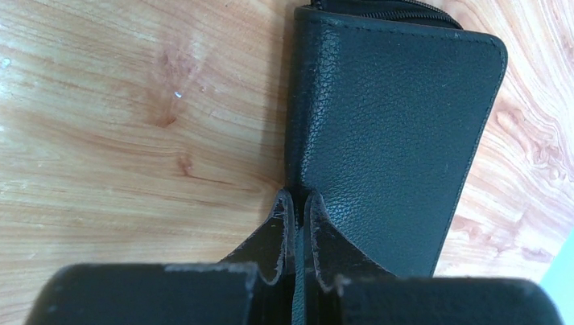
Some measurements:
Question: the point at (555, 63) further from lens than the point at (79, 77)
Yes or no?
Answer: yes

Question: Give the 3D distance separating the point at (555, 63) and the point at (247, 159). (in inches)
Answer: 11.5 inches

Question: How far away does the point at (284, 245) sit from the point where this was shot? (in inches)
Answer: 3.5 inches

